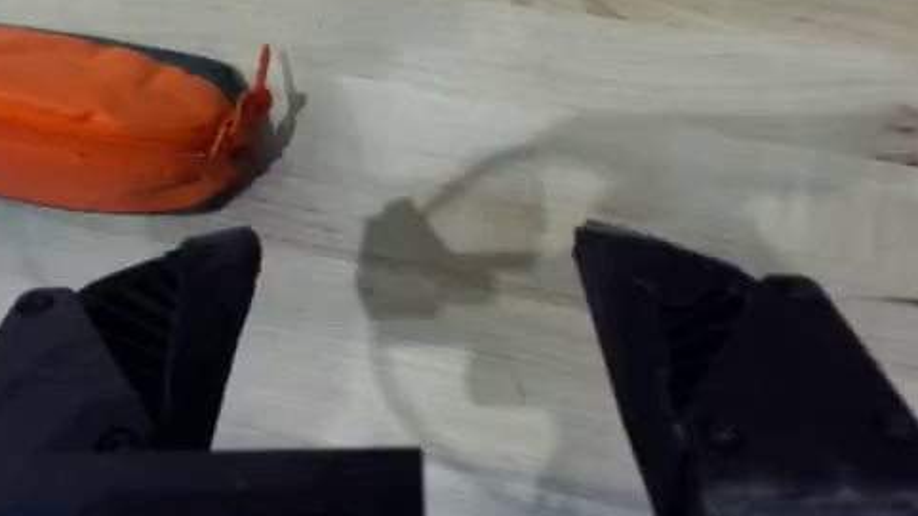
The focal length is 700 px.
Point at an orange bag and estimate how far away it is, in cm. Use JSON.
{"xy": [54, 119], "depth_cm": 26.7}
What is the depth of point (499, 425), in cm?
33.4
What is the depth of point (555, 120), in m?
0.326
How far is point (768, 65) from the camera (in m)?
0.310
